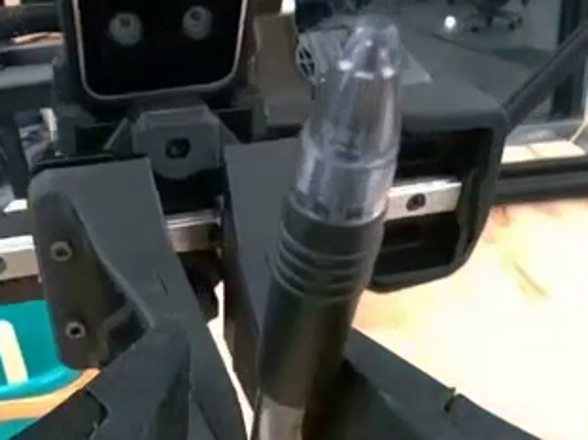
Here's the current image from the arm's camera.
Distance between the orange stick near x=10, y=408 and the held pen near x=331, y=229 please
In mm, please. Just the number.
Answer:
258
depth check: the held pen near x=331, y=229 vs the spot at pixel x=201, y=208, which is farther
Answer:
spot at pixel x=201, y=208
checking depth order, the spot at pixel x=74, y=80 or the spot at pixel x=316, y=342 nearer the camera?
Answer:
spot at pixel x=316, y=342
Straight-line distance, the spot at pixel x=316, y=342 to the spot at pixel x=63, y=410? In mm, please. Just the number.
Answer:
34
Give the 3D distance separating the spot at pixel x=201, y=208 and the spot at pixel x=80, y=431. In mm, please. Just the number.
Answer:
113
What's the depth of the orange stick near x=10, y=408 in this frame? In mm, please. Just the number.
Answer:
271
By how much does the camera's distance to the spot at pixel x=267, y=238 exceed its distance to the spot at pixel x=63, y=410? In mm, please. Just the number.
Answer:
83
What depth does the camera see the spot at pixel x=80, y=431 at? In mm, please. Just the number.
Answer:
60
